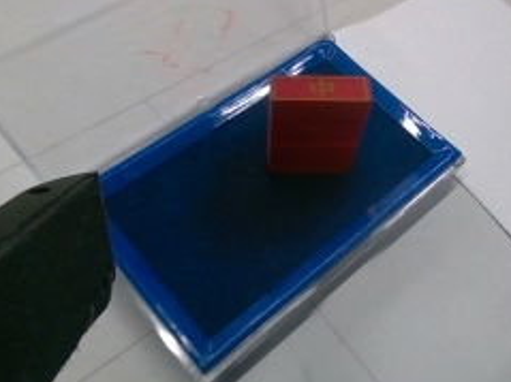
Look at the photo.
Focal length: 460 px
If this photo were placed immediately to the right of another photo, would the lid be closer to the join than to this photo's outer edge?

Yes

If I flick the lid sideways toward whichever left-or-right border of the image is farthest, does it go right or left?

Right

